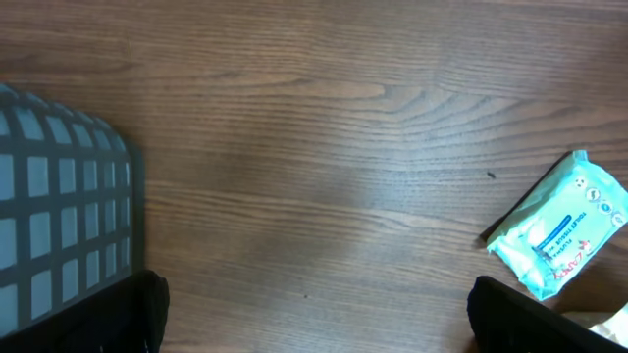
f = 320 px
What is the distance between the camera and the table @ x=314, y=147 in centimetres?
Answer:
~32.0 centimeters.
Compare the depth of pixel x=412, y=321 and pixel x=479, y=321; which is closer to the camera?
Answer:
Pixel x=479, y=321.
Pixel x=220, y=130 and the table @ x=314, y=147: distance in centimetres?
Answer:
~9.8 centimeters.
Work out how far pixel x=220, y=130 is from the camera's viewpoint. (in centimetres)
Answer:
~32.7 centimeters.
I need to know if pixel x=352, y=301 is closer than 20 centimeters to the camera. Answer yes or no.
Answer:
No.
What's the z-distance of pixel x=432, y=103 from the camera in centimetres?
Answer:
~31.0 centimeters.
